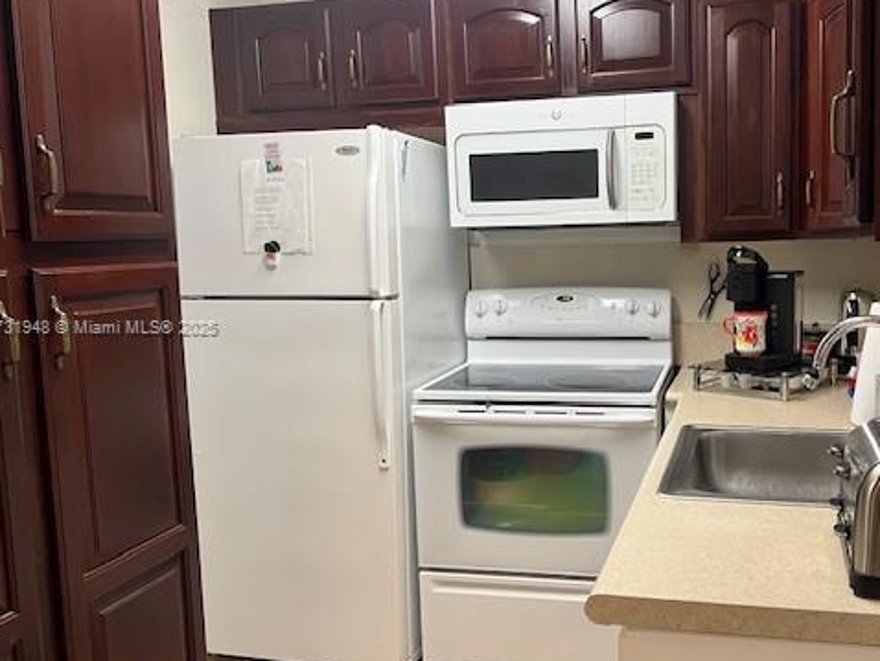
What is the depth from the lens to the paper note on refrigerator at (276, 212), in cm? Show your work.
Edges: (289, 158), (289, 254)
Real span across the line of sight ~ 28.8 cm
Span in pixels = 254 - 158 = 96 px
Focal length ~ 880 px
Depth = focal length * real span / span in pixels = 880 * 28.8 / 96 = 264.0 cm
